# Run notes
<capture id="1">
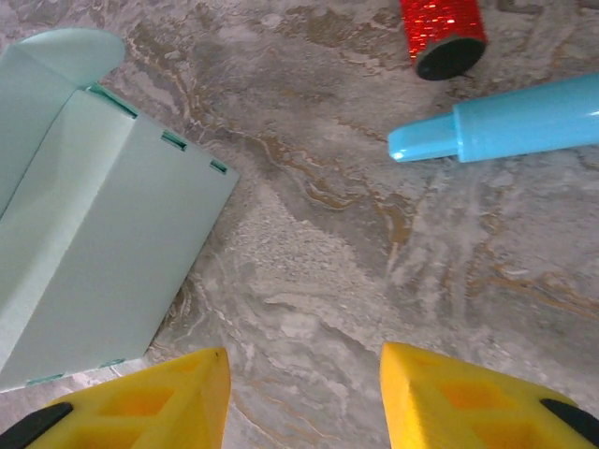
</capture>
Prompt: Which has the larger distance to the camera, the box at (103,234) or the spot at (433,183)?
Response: spot at (433,183)

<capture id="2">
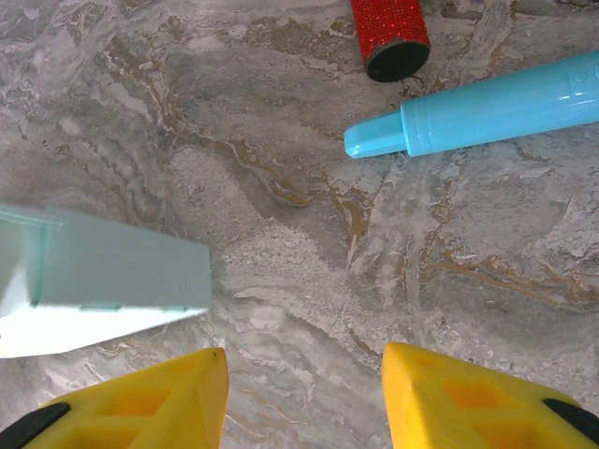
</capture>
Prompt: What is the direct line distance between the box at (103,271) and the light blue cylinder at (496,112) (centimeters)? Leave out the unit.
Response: 20

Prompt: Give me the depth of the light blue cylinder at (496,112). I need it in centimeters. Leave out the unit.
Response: 18

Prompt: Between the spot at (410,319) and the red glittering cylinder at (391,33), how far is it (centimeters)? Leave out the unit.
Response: 16

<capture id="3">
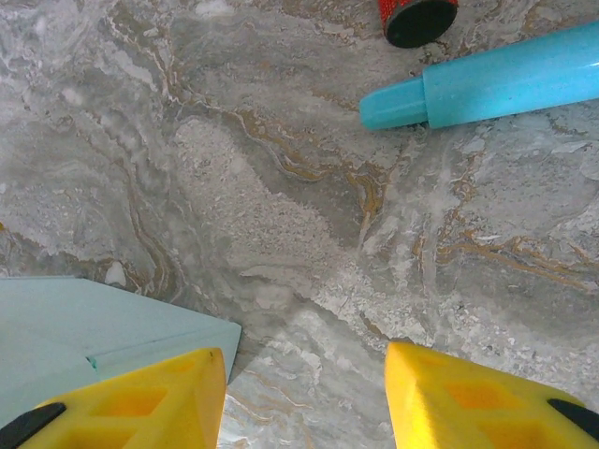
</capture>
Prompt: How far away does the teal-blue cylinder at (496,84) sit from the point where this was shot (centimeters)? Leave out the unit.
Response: 17

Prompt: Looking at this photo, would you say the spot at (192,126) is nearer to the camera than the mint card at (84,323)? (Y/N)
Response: N

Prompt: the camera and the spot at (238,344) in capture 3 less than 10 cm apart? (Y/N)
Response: N

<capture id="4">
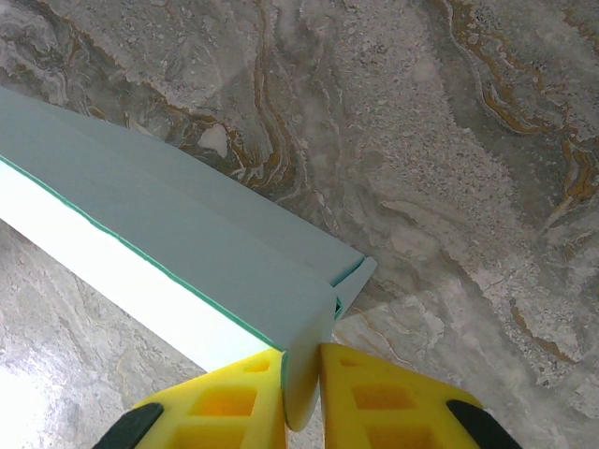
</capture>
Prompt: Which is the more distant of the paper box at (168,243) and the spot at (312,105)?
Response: spot at (312,105)

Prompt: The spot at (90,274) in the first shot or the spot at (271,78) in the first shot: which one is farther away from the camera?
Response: spot at (271,78) in the first shot

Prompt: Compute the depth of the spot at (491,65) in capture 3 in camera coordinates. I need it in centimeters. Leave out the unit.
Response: 17

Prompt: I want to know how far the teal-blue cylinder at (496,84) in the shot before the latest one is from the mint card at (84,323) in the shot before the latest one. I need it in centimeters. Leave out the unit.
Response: 23

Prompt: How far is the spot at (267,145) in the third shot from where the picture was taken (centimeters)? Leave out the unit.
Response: 24

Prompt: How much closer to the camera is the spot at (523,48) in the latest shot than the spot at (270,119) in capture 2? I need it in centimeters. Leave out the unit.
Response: 8

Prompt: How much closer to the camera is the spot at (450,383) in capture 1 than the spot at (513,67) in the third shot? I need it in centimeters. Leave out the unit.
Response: 10

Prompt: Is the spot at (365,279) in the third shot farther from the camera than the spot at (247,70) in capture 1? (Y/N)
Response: N

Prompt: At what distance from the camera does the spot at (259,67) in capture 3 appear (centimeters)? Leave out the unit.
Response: 26

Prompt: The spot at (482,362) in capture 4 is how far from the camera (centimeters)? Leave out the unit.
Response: 18

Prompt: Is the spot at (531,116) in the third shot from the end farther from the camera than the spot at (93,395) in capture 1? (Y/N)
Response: Y

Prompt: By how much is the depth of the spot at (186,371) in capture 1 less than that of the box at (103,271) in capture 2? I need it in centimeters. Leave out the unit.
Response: 9

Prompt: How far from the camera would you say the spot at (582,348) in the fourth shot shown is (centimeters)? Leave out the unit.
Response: 17

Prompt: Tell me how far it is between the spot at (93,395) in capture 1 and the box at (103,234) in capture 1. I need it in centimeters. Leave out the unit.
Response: 13

